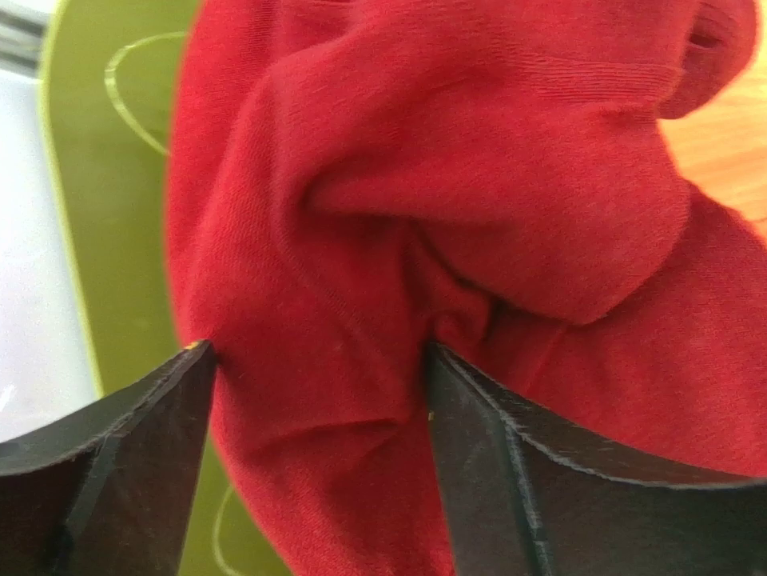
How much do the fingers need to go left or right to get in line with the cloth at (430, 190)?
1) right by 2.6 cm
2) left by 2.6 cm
1)
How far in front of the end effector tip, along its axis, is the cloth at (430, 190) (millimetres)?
14 mm
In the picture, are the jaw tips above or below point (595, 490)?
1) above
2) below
1)
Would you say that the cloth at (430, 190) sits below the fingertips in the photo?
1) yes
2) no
2)
